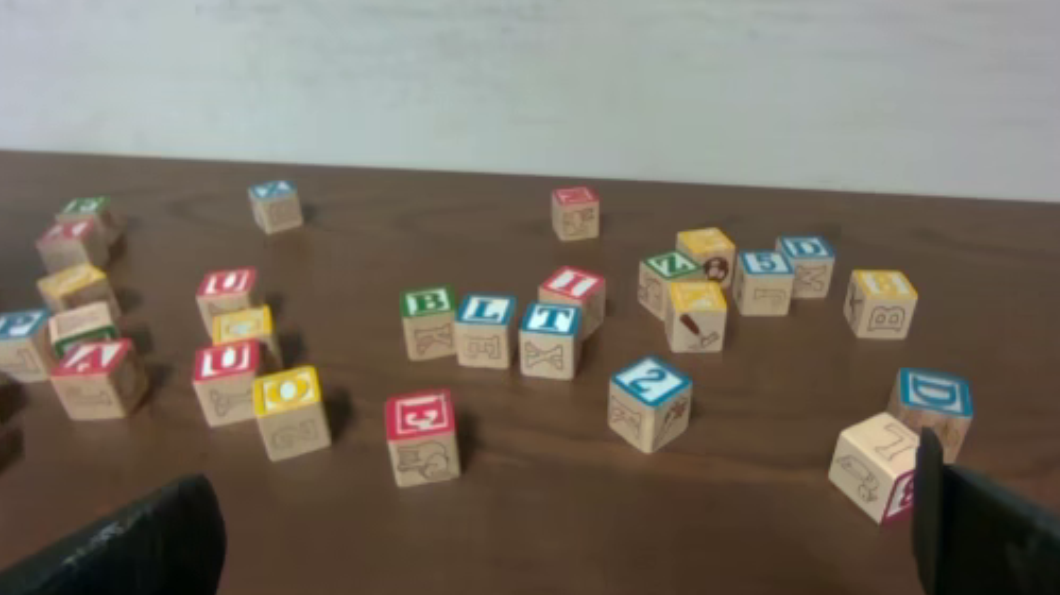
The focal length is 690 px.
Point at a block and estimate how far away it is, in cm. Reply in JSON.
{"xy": [421, 415], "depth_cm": 31.3}
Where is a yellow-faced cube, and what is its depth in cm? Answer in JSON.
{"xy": [882, 298], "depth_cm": 40.1}
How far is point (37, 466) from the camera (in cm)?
33.0
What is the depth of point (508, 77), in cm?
59.1
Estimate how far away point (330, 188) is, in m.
0.61
